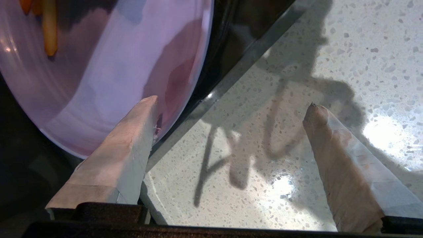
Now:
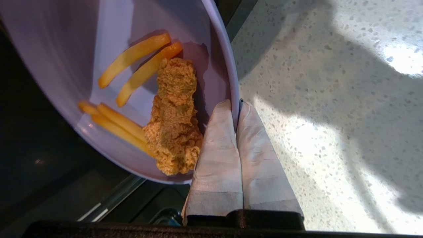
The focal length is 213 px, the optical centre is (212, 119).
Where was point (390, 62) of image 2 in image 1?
[389, 149]
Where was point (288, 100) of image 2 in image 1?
[275, 166]
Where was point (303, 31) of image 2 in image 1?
[301, 97]
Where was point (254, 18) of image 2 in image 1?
[252, 74]
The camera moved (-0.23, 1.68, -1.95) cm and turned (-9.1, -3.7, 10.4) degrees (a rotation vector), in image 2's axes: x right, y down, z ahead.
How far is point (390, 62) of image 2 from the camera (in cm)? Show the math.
Match in image 1: (389, 149)
Lens distortion: small
With the camera's turn undone = (389, 149) rotated by (9.1, 3.7, -10.4) degrees = (414, 80)
Parallax in x = 414 − 390 = 24 px
Pixels from centre = 414 − 212 = 202 px
Depth = (focal length × move right − pixels from centre × move ahead) / parallax = (213 × (-0.23) − 202 × (-1.95)) / 24 = (-48.99 − (-393.9)) / 24 = 344.91 / 24 = 14.4 cm
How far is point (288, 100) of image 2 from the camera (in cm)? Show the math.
Match in image 1: (275, 166)
Lens distortion: small
With the camera's turn undone = (275, 166) rotated by (9.1, 3.7, -10.4) degrees = (293, 119)
Parallax in y = 119 − 100 = 19 px
Pixels from centre = 119 − 119 = 0 px
Depth = (focal length × move down − pixels from centre × move ahead) / parallax = (213 × 1.68 − 0 × (-1.95)) / 19 = (357.84 − 0) / 19 = 357.84 / 19 = 18.8 cm
